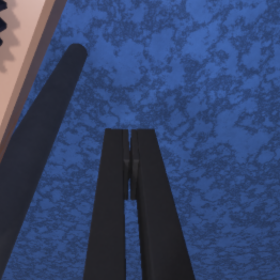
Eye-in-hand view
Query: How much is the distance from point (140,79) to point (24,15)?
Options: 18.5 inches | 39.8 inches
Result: 39.8 inches
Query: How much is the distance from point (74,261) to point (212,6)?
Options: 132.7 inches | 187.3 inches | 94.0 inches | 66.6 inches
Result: 94.0 inches
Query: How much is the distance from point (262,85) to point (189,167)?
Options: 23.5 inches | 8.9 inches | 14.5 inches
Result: 23.5 inches
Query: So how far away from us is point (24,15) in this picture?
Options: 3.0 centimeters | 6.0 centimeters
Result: 6.0 centimeters
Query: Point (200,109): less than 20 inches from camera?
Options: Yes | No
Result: No
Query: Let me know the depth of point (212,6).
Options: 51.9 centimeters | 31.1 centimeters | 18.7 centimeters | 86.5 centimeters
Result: 86.5 centimeters
